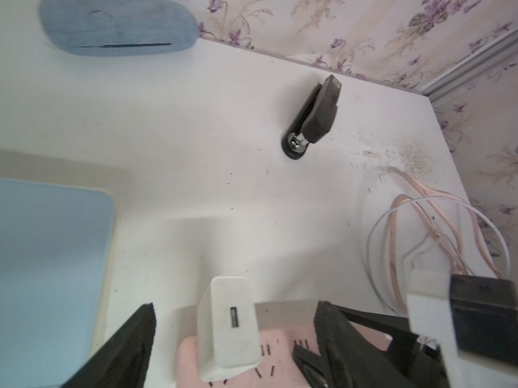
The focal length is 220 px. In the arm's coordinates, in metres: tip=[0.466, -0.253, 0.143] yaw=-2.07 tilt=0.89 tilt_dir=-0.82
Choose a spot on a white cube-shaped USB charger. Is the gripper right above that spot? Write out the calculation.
White cube-shaped USB charger: pixel (226, 335)
Going straight down, the gripper lands at: (204, 301)
Gap right in the image: about 0.012 m
Gap up in the image: about -0.018 m
Image right, in the arm's axes = (cos(yaw), sin(yaw)) = (cos(-2.07), sin(-2.07)) = (-0.479, -0.878)
Image up, in the arm's axes = (-sin(yaw), cos(yaw)) = (0.878, -0.479)
Move = gap right * image right + gap up * image up = 0.012 * (-0.479, -0.878) + (-0.018) * (0.878, -0.479) = (-0.022, -0.002) m
New position = tip + move = (0.466, -0.253) + (-0.022, -0.002) = (0.444, -0.255) m
Distance to move = sqrt((-0.022)^2 + (-0.002)^2) = 0.022 m
Lined up (within 0.02 m)? 0.022 >= 0.02, so no
